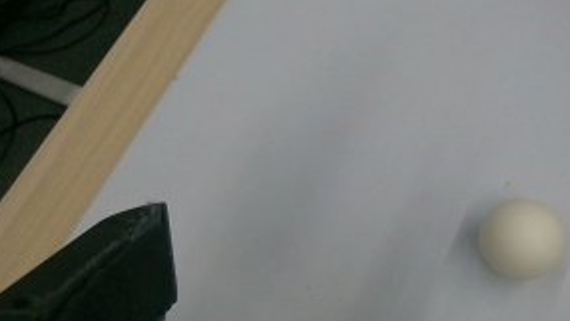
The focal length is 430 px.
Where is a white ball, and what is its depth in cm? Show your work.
Position in the image: (521, 232)
Opposite edges: (479, 239), (567, 239)
Apparent size = 567 - 479 = 88 px
Actual size: about 4.1 cm
Distance = focal length * actual size / apparent size = 430 * 4.1 / 88 = 20.0 cm
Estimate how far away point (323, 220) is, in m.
0.26
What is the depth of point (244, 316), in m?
0.25
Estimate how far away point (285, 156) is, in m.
0.28
